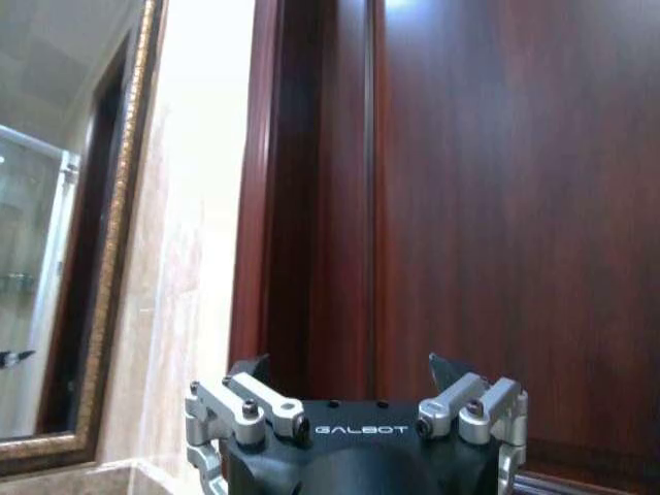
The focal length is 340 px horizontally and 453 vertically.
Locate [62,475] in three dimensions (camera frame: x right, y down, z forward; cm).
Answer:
(-52.8, 33.0, 64.1)

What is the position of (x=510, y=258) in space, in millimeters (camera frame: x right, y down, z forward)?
(198, 8, 379)

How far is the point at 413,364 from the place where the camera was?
17.15 inches

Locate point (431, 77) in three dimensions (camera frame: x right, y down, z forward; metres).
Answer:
(0.140, -0.186, 0.488)

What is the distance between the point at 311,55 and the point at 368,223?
289 millimetres

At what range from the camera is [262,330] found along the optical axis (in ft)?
1.656

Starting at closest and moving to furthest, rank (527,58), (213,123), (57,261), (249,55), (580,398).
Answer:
(580,398)
(527,58)
(249,55)
(213,123)
(57,261)

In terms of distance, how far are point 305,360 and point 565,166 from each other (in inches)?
15.72

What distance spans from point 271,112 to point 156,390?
0.531 meters

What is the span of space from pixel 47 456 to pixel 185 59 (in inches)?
28.28

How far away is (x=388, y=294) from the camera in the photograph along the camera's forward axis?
476 mm

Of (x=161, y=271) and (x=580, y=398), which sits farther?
(x=161, y=271)

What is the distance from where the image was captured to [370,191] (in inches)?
20.77

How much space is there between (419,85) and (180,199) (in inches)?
24.41

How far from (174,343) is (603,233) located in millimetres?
746

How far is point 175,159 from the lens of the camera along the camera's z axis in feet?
2.916

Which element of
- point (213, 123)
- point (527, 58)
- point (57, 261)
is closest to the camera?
point (527, 58)

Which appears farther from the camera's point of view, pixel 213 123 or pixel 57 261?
pixel 57 261

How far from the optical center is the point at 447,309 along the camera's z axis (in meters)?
0.418

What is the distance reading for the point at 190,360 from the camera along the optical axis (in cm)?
66.0

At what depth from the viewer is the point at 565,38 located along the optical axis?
37.8 cm

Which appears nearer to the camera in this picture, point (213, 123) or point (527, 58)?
point (527, 58)

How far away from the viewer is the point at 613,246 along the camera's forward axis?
32.1cm
